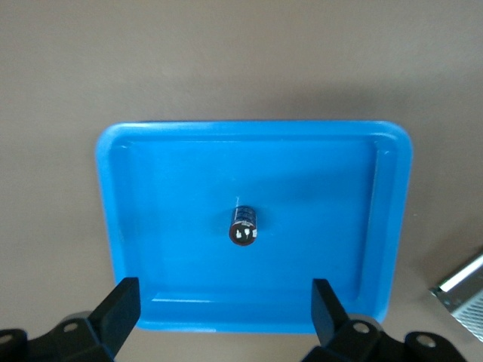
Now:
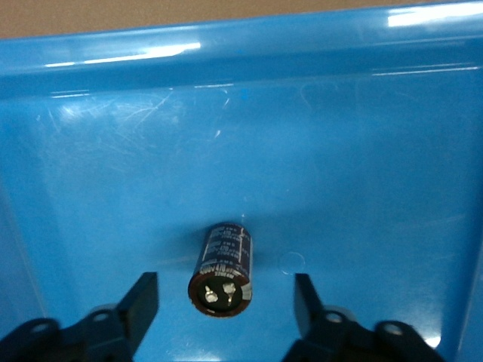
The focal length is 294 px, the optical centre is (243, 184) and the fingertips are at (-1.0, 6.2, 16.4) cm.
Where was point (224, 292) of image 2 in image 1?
[245, 233]
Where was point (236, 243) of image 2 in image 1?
[249, 213]
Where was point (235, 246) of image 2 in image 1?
[249, 215]
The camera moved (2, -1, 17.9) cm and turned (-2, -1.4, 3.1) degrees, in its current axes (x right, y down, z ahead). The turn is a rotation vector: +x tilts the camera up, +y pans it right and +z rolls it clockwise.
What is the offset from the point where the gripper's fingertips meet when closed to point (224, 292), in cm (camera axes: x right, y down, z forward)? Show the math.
Match in image 1: (245, 233)
Lens distortion: small
Without the rotation = (245, 233) rotated by (2, 1.4, -3.1) degrees = (255, 222)
Parallax in y = 222 − 292 = -70 px
Pixels from centre = 222 − 184 = 38 px
Depth = (focal length × move down − pixels from centre × move ahead) / parallax = (294 × (-1) − 38 × 17.9) / (-70) = (-294 − 680.2) / (-70) = -974.2 / (-70) = 13.9 cm
Right of the camera = (x − centre x) × depth / focal length = (224 − 243) × 13.9 / 294 = -0.9 cm
Down from the camera = (y − centre y) × depth / focal length = (292 − 184) × 13.9 / 294 = 5.1 cm
Offset = (right, down, depth) − fingertips = (-0.9, 5.1, 13.9) − (-1.0, 6.2, 16.4) = (0.1, -1.1, -2.5) cm
Between the fingers? maybe
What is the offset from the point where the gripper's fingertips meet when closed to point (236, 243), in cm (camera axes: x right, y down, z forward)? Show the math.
Match in image 1: (249, 213)
Lens distortion: small
Without the rotation = (249, 213) rotated by (2, 1.4, -3.1) degrees = (257, 202)
Parallax in y = 202 − 243 = -41 px
Pixels from centre = 202 − 184 = 18 px
Depth = (focal length × move down − pixels from centre × move ahead) / parallax = (294 × (-1) − 18 × 17.9) / (-41) = (-294 − 322.2) / (-41) = -616.2 / (-41) = 15.0 cm
Right of the camera = (x − centre x) × depth / focal length = (236 − 243) × 15.0 / 294 = -0.4 cm
Down from the camera = (y − centre y) × depth / focal length = (243 − 184) × 15.0 / 294 = 3.0 cm
Offset = (right, down, depth) − fingertips = (-0.4, 3.0, 15.0) − (-1.0, 6.2, 16.4) = (0.6, -3.2, -1.4) cm
Between the fingers? no
